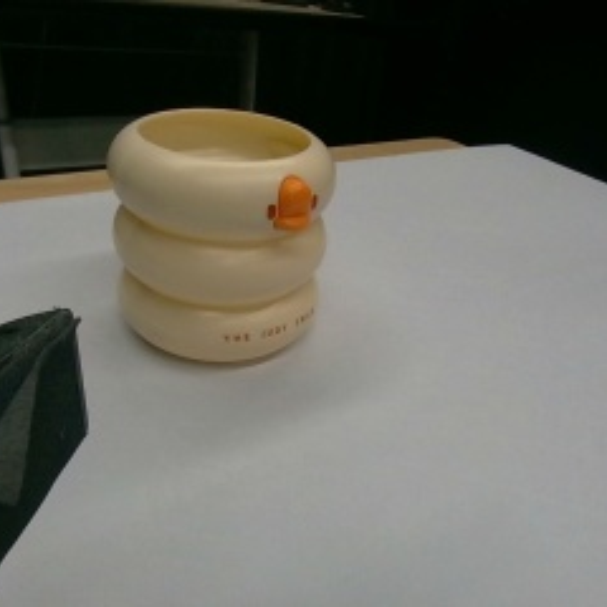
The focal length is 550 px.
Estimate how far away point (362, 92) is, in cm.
159.7
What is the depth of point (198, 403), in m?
0.24
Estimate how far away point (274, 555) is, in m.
0.18
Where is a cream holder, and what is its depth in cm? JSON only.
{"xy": [223, 178], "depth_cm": 21.3}
